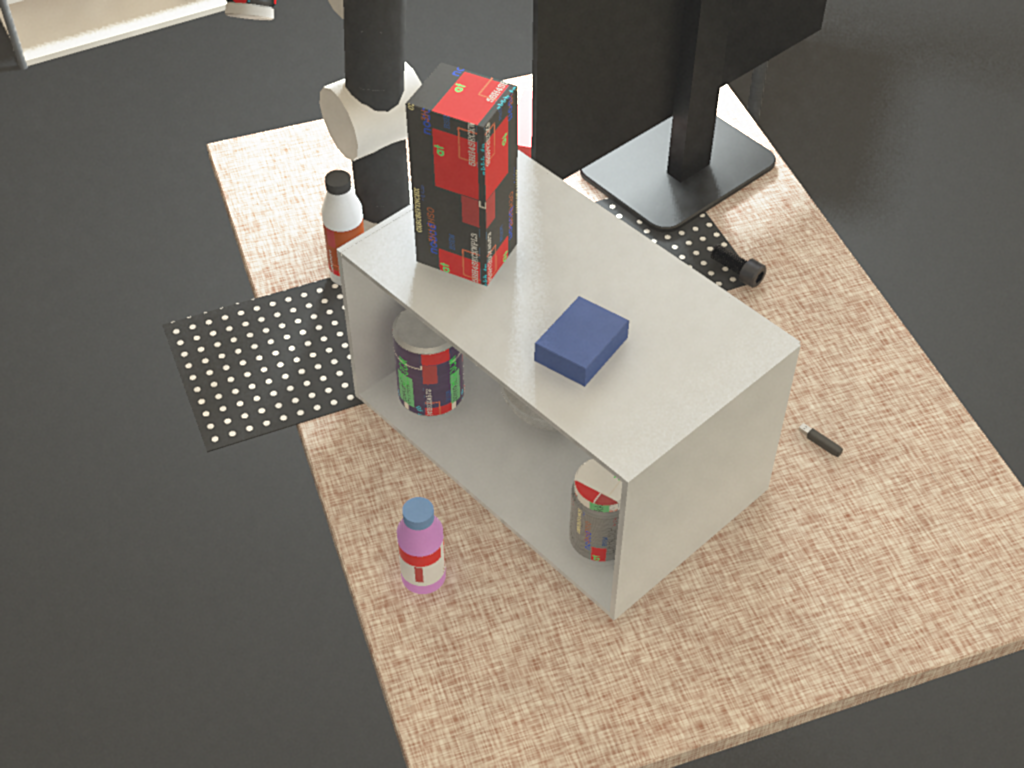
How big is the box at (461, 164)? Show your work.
True size ≈ 20.7 cm
Edges: (461, 69), (461, 277)
Size in pixels = 277 − 69 = 208 px
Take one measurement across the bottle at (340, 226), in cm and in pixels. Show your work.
True size ≈ 4.5 cm
Edges: (323, 228), (362, 224)
Size in pixels = √((362 − 323)² + (228 − 224)²) = 39 px
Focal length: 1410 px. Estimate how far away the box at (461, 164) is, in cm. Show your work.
Distance from the camera = focal length × true size / size in pixels = 1410 × 20.7 / 208 = 140.3 cm
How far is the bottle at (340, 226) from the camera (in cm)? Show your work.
Distance from the camera = focal length × true size / size in pixels = 1410 × 4.5 / 39 = 162.7 cm
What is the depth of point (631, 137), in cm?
171.9
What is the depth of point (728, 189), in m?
1.799
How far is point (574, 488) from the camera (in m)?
1.381
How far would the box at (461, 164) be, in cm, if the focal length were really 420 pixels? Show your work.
Distance from the camera = focal length × true size / size in pixels = 420 × 20.7 / 208 = 41.8 cm
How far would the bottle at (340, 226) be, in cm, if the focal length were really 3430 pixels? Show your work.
Distance from the camera = focal length × true size / size in pixels = 3430 × 4.5 / 39 = 395.8 cm
